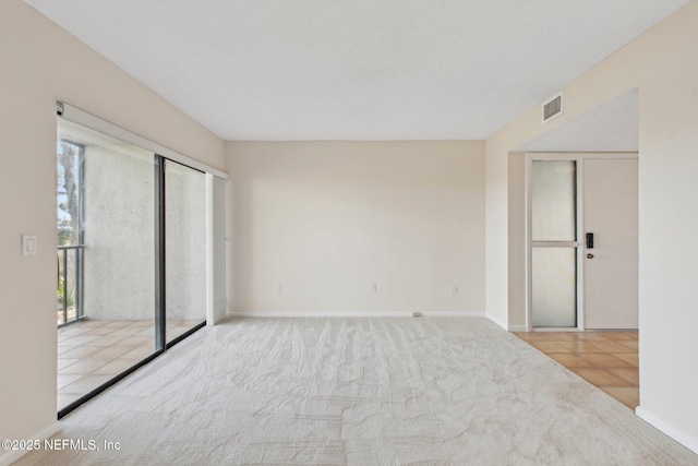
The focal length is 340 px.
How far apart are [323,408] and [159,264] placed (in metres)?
2.24

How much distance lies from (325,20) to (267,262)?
140 inches

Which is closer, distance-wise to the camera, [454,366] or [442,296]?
[454,366]

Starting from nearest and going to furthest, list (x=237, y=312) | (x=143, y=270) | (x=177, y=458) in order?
(x=177, y=458) < (x=143, y=270) < (x=237, y=312)

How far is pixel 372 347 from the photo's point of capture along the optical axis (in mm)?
3660

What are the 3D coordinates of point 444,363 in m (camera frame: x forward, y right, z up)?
(3.21, 0.90, -1.23)

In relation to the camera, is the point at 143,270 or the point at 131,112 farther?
the point at 143,270

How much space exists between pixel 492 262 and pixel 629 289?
1.61 metres

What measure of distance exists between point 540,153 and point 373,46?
291 cm

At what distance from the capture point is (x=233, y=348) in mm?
3623

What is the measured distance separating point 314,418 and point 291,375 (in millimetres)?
720

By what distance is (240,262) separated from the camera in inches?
197

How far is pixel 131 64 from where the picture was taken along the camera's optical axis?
2682 mm

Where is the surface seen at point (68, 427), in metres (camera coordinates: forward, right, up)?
(2.16, -1.77, -1.23)

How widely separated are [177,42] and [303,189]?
2793 mm

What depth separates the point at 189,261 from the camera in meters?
4.43

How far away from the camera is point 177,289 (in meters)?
4.15

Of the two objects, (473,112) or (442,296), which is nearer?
(473,112)

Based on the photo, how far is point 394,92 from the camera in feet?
10.5

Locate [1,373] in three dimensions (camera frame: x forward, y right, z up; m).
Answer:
(1.79, -1.82, -0.74)

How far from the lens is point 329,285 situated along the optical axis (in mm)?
4996

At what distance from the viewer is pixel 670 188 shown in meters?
2.05

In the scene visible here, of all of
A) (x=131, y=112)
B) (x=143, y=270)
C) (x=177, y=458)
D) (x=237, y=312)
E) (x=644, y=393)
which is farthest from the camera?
(x=237, y=312)
